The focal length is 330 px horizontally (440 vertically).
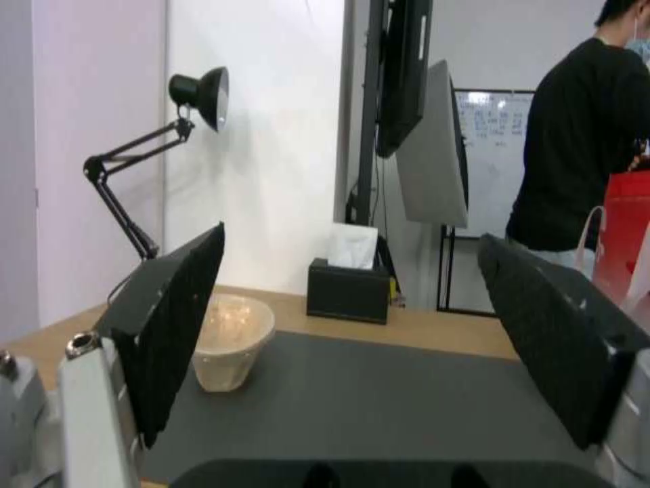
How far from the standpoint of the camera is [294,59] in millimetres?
941

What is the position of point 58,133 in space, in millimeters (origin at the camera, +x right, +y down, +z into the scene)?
(-811, -256, 993)

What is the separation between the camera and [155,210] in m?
0.98

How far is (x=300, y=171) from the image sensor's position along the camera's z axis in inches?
37.73

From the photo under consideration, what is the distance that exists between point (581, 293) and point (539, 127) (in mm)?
1484

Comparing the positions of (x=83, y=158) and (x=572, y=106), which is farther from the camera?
(x=572, y=106)

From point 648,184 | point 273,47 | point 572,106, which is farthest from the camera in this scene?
point 572,106

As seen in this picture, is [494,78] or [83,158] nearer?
[83,158]

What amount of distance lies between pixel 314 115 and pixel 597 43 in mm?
1093

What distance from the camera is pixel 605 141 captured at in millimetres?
1158

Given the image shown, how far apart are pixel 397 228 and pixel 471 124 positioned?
0.90m

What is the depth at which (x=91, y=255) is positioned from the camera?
1.01 m

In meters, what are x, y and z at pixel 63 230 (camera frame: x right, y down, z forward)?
(-0.813, -0.035, 1.015)

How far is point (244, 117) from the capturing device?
0.97 m

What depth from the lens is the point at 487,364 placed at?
620 mm

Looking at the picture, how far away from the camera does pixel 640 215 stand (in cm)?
42.2

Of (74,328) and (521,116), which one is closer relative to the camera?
(74,328)

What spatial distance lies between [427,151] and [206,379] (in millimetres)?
1724

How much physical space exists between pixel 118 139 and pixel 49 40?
0.30 metres

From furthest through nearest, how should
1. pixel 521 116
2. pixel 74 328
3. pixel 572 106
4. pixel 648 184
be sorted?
pixel 521 116 → pixel 572 106 → pixel 74 328 → pixel 648 184

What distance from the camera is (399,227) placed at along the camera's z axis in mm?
3039

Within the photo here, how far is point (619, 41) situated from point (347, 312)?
1.35 m

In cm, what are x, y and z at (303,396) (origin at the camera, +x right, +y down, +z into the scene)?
(-3.0, 16.7, 48.2)
